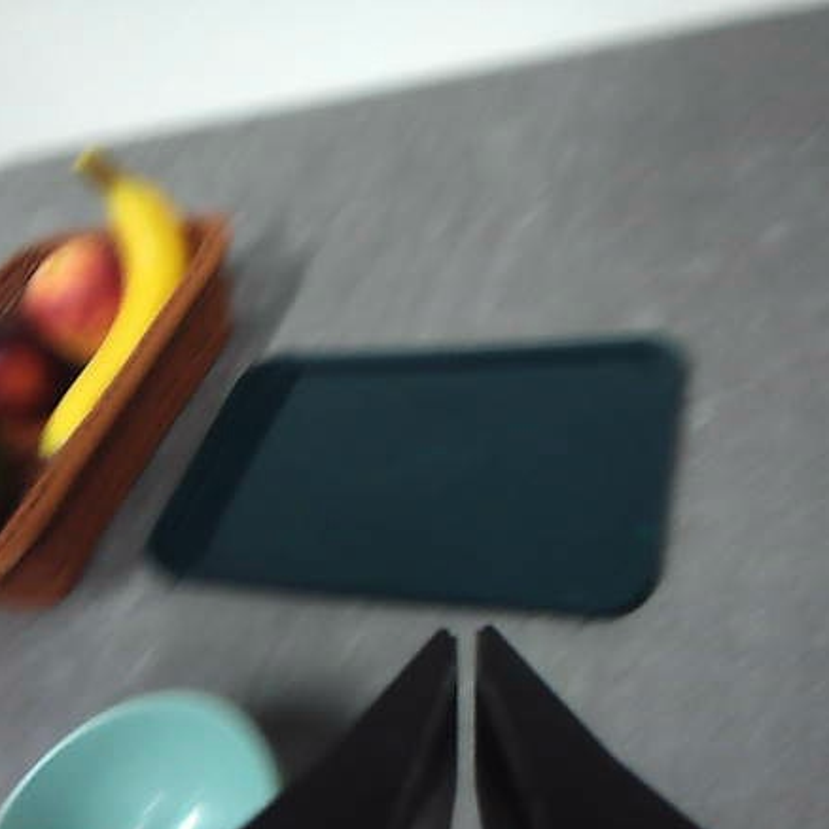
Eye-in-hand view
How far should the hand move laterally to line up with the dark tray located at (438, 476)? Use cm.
Left by 1.2 cm

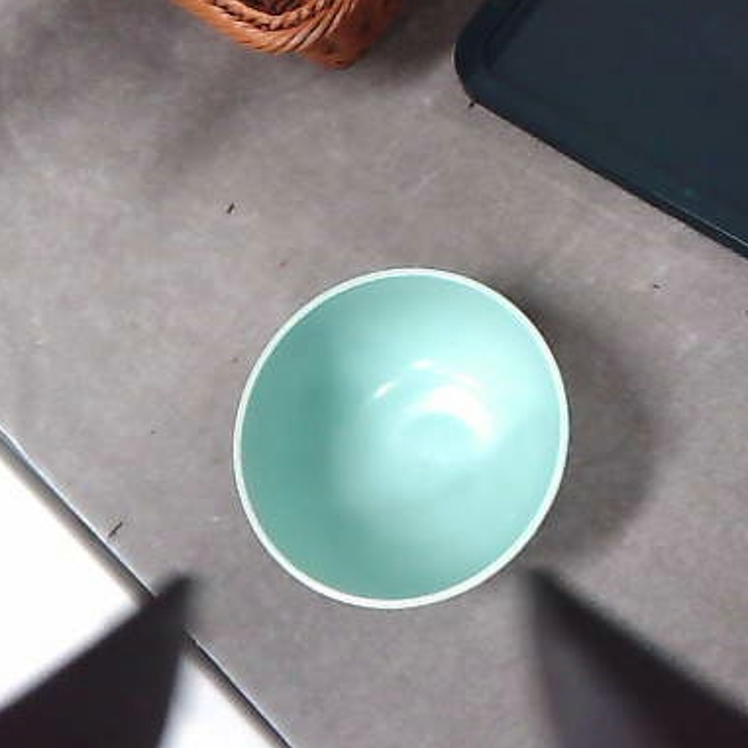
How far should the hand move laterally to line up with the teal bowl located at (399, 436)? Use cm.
Right by 1.7 cm

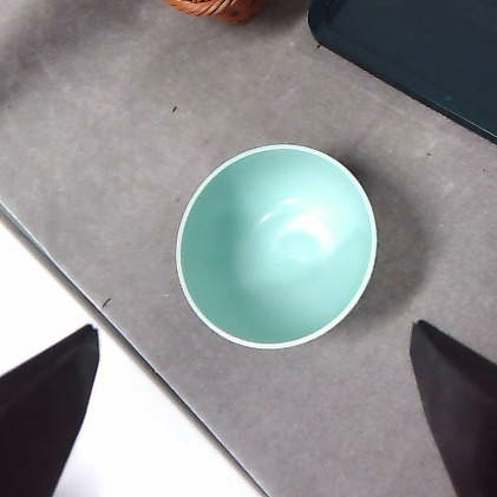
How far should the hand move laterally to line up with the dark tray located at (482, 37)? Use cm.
Right by 15.0 cm

